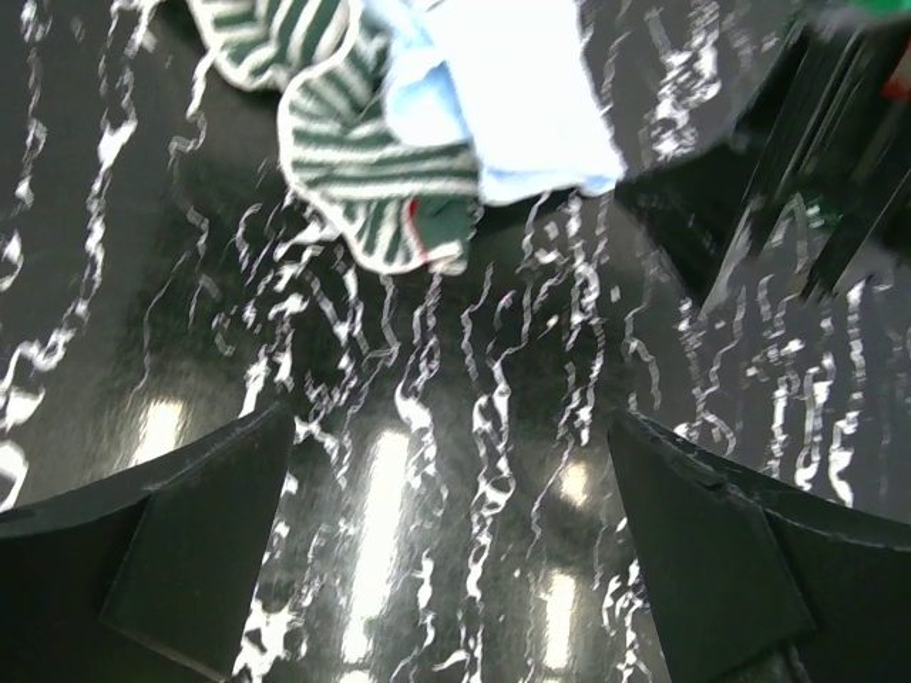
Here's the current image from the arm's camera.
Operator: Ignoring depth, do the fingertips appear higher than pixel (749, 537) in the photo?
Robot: yes
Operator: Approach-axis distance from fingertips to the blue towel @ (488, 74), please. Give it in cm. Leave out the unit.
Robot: 24.2
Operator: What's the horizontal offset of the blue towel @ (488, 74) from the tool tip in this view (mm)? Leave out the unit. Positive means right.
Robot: 18
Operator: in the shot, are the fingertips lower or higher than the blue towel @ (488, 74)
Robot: lower
